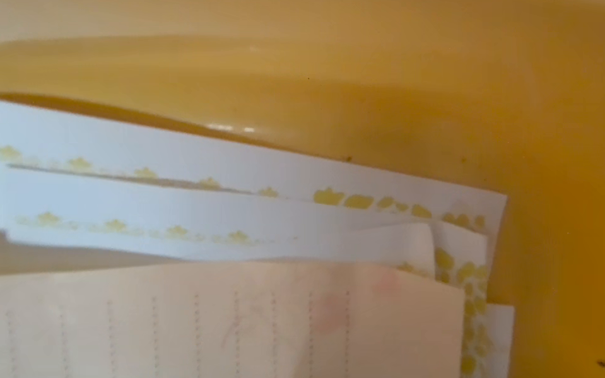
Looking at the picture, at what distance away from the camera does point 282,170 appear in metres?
0.083

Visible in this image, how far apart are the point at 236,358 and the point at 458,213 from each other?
52 millimetres

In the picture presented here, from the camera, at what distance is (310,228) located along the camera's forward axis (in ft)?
0.275

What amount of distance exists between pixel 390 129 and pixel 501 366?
5.3 centimetres

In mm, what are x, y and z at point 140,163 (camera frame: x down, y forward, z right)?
(-4, 86, -28)

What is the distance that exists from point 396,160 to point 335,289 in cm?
2.7

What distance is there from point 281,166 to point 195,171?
0.016 metres

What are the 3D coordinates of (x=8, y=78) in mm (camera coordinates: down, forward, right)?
(-18, 86, -48)

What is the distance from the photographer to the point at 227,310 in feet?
0.289

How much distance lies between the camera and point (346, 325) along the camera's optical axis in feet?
0.279

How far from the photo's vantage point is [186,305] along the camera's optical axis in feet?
0.292

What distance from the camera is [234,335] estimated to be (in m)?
0.089

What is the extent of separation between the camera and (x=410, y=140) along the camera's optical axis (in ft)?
0.258

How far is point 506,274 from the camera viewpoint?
8.1 centimetres

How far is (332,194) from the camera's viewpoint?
0.082m

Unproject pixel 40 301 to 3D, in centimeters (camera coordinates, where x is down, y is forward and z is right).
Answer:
(2.0, 9.3, -4.8)

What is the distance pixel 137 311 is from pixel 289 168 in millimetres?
39

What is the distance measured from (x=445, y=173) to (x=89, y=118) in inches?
2.58
